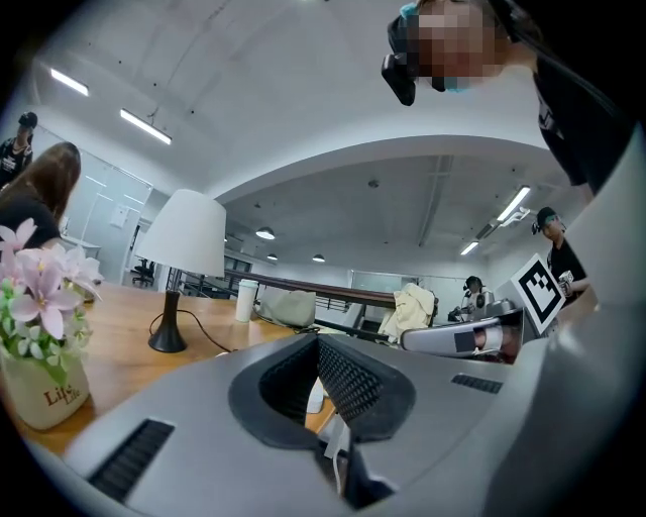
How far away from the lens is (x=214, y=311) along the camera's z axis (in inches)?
25.23

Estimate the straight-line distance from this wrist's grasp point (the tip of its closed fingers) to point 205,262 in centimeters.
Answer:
28.9

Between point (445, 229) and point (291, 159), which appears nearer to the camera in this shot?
point (291, 159)

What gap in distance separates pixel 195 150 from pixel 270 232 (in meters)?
2.859

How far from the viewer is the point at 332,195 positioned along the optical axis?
12.016 ft

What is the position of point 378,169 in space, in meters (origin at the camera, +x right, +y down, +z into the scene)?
(1.125, -1.767, 2.648)

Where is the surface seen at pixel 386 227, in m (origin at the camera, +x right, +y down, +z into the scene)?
(2.071, -0.984, 4.573)

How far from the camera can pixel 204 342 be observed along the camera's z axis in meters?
0.325

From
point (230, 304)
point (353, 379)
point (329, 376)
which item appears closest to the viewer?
point (353, 379)

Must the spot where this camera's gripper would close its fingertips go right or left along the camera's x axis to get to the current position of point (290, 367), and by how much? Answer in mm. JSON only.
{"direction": "left", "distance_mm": 25}

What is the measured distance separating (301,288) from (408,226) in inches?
175.72

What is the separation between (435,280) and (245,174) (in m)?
6.312

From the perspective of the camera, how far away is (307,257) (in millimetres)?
6092

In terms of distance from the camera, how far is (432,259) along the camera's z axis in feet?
16.107

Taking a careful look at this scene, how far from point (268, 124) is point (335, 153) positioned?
194.5 cm

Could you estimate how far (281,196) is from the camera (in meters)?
3.968

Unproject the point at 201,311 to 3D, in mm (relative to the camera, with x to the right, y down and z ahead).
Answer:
(-549, 244, 574)

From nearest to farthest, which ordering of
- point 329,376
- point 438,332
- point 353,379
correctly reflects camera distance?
point 353,379
point 329,376
point 438,332

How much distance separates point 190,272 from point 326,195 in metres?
3.850

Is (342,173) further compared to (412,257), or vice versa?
(412,257)

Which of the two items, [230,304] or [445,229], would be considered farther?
[445,229]

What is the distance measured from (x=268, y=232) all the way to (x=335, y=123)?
9.977 ft

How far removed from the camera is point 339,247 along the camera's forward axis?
5.912 metres

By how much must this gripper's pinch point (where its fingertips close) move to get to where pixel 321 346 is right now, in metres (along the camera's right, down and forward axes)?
(-0.008, 0.009, -0.011)

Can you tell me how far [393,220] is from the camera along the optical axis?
414.6cm

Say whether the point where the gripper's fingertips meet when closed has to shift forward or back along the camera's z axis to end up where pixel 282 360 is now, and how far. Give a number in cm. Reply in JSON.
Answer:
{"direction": "back", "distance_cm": 4.0}

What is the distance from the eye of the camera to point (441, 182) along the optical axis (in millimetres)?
2431
